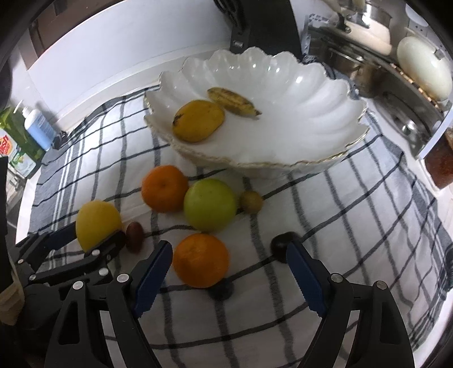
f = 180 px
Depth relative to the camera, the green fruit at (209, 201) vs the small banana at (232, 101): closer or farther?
closer
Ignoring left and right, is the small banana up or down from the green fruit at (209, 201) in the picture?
up
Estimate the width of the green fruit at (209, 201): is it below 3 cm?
no
